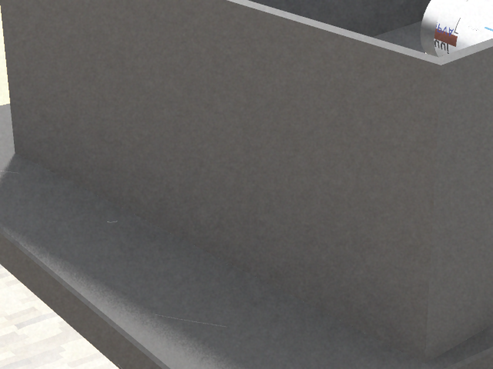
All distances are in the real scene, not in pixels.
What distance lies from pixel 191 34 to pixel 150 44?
0.140 ft

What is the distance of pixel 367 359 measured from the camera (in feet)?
2.231

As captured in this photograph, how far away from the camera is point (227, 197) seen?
762 millimetres

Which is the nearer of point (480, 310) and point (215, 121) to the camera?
point (480, 310)

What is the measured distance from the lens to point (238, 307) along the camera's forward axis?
2.401ft

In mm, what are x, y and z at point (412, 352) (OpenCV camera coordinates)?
(90, 91, 680)

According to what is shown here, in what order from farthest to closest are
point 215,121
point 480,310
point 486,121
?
point 215,121
point 480,310
point 486,121

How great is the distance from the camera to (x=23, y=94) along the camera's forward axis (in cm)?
90.9

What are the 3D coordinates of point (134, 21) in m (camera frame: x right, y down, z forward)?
(-0.070, -0.101, 0.780)

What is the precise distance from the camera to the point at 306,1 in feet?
3.604

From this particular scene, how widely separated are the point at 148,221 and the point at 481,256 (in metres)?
0.248

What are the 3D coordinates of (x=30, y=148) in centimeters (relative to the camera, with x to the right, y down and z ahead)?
(-15.9, -2.6, 92.5)

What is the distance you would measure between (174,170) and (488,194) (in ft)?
0.713

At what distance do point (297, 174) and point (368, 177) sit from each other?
55 millimetres

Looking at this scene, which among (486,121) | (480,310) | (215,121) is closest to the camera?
(486,121)

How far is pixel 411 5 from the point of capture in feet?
3.936

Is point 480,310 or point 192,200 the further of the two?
point 192,200

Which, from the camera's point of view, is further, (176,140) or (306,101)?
(176,140)

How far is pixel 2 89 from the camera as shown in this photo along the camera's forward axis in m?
2.376

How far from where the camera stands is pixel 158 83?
0.781 metres

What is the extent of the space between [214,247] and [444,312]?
0.173 metres

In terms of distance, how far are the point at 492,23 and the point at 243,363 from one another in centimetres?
42.6

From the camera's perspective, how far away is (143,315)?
0.725 meters
